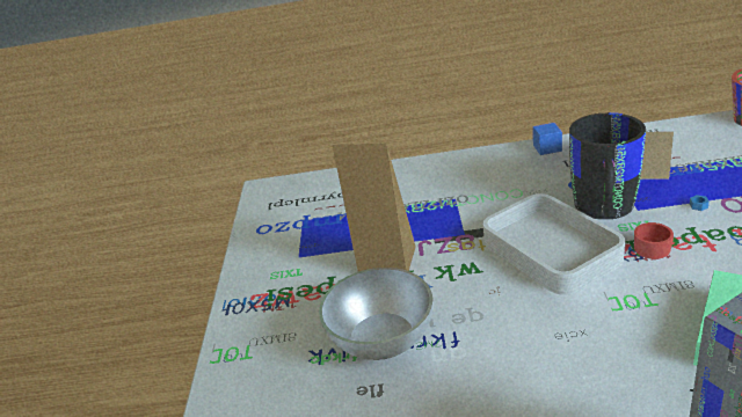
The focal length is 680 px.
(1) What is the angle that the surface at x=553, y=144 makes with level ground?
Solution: approx. 90°
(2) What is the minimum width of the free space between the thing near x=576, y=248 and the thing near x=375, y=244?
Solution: approx. 7.2 cm
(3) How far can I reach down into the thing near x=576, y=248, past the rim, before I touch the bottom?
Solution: approx. 2.0 cm
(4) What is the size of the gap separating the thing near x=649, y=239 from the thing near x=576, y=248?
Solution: approx. 1.4 cm
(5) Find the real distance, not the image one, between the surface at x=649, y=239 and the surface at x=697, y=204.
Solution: approx. 7.7 cm
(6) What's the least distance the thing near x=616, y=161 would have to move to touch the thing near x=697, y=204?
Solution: approx. 5.2 cm
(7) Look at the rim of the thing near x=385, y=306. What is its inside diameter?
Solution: approx. 9.4 cm
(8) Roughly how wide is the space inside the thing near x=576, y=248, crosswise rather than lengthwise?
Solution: approx. 7.9 cm
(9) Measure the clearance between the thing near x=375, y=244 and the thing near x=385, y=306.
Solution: approx. 3.8 cm
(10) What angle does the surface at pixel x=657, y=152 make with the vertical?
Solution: approx. 0°
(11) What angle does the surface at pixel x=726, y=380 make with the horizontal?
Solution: approx. 90°
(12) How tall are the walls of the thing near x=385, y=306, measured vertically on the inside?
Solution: approx. 3.7 cm
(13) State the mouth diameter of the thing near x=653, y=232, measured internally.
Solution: approx. 3.0 cm
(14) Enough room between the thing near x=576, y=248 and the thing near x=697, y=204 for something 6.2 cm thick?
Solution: yes
